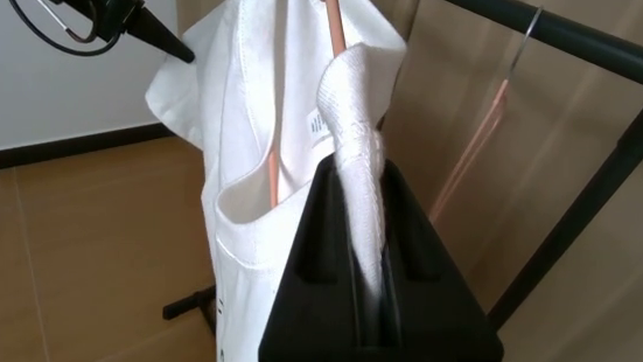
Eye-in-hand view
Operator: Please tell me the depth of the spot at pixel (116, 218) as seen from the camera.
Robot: 154.3 centimeters or so.
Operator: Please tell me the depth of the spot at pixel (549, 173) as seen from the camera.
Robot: 66.0 centimeters or so.
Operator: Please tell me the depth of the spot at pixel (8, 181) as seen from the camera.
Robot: 155.7 centimeters or so.
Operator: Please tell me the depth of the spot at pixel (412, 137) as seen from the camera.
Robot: 85.8 centimeters or so.
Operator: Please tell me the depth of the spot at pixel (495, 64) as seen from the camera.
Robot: 66.4 centimeters or so.
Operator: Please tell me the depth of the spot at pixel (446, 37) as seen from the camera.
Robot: 71.0 centimeters or so.
